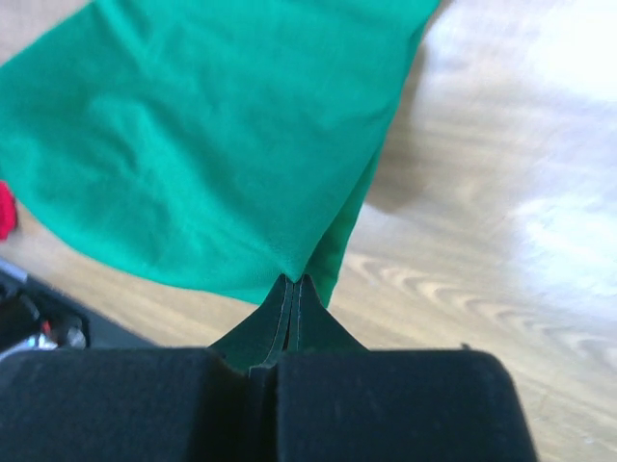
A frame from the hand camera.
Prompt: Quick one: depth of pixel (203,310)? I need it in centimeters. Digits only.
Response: 35.6

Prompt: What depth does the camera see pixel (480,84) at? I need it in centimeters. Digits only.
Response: 19.7

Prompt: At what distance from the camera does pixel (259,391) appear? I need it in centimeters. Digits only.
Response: 4.7

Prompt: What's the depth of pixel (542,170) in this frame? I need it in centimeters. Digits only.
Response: 19.9

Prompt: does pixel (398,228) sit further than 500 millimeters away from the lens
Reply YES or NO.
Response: NO

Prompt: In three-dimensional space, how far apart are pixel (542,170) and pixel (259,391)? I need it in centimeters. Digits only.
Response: 20.7

